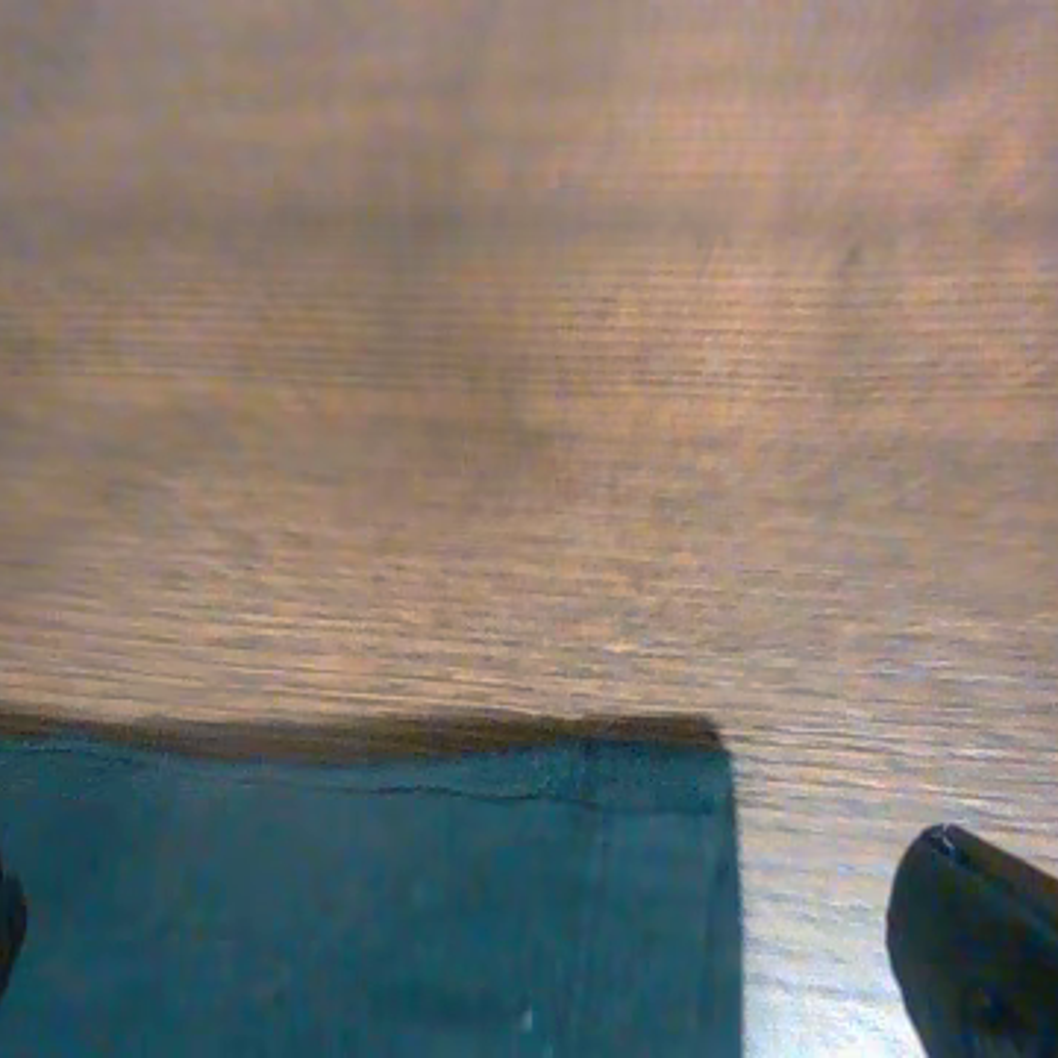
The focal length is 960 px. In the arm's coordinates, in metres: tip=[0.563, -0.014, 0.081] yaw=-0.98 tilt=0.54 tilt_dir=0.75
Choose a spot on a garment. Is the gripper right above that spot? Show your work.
Garment: pixel (471, 900)
Where the gripper would land: (496, 757)
Offset right in the picture ≈ -0.005 m
Offset up in the picture ≈ -0.027 m
Picture right, in the arm's axes = (cos(yaw), sin(yaw)) = (cos(-0.98), sin(-0.98)) = (0.557, -0.830)
Picture up, in the arm's axes = (-sin(yaw), cos(yaw)) = (0.830, 0.557)
Move = offset right × picture right + offset up × picture up = -0.005 × (0.557, -0.830) + (-0.027) × (0.830, 0.557) = (-0.025, -0.011) m
New position = tip + move = (0.563, -0.014) + (-0.025, -0.011) = (0.538, -0.025) m
Distance to move = √((-0.025)² + (-0.011)²) = 0.027 m
Lined up (within 0.02 m)? 0.027 ≥ 0.02, so no
